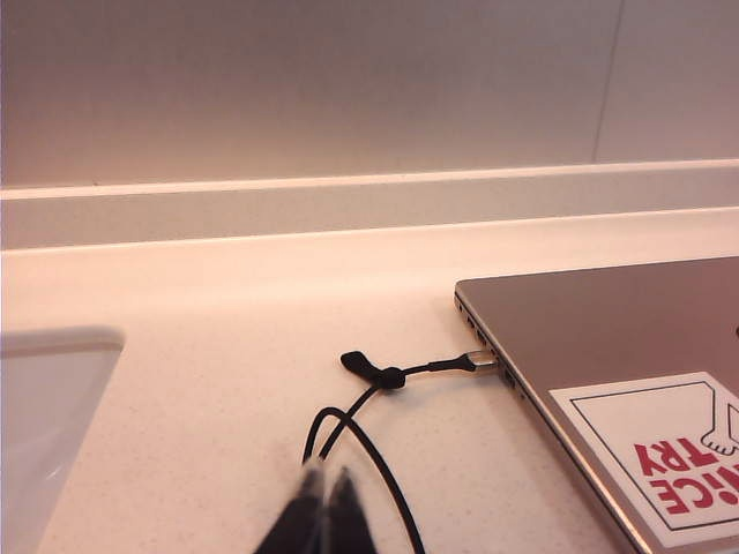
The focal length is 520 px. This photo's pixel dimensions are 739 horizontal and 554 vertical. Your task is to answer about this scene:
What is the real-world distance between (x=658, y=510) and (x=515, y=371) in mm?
97

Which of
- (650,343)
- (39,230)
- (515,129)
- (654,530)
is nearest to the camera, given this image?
(654,530)

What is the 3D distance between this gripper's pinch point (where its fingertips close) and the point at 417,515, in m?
0.144

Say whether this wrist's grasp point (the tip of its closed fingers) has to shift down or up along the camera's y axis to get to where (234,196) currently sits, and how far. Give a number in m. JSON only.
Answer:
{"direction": "up", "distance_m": 0.114}

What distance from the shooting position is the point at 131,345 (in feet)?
1.118

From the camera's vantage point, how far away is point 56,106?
17.27 inches

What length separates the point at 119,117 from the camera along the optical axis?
0.451 metres

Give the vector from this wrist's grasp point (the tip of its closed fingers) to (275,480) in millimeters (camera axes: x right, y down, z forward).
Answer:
(-38, 54, 144)

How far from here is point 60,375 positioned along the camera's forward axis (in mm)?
318

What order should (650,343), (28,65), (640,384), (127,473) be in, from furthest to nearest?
1. (28,65)
2. (650,343)
3. (640,384)
4. (127,473)

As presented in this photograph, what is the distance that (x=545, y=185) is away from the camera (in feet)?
1.783

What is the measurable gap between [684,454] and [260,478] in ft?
0.617

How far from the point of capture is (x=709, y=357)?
0.967 ft

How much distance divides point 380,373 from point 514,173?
0.316m

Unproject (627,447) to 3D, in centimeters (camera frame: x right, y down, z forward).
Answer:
(11.0, 7.5, 23.3)

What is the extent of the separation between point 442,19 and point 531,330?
0.979 ft

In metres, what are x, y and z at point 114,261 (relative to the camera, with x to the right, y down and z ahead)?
(-0.229, -0.015, 0.457)

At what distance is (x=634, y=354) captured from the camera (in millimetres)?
297

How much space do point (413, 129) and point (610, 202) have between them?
0.765 feet

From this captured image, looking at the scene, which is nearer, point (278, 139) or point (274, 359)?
point (274, 359)

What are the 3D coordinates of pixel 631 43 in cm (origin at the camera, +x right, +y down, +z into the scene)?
(24.1, -22.6, 50.5)

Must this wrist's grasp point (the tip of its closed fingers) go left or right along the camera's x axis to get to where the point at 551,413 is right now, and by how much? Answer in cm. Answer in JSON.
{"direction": "right", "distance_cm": 9.2}

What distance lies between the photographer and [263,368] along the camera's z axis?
317mm

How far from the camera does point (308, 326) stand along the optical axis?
0.362 m

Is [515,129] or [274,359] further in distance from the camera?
[515,129]

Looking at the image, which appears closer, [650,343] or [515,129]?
[650,343]

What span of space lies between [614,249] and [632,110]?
0.158 meters
